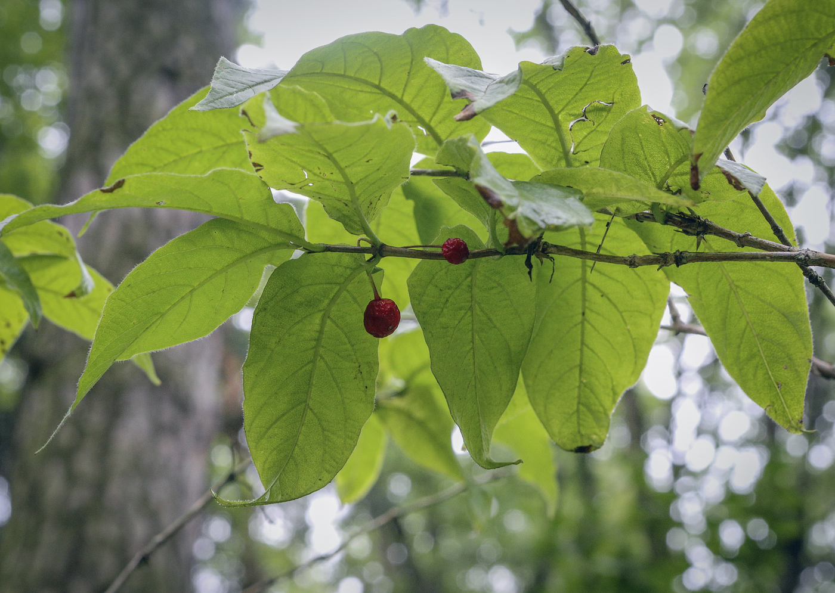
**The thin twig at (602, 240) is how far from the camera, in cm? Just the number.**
18.2

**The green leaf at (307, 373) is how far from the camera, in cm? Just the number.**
18.0

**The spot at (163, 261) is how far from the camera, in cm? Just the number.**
16.8

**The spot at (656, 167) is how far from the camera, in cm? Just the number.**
16.4

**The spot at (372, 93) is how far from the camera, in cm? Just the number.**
18.1

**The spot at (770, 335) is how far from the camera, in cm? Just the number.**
19.0

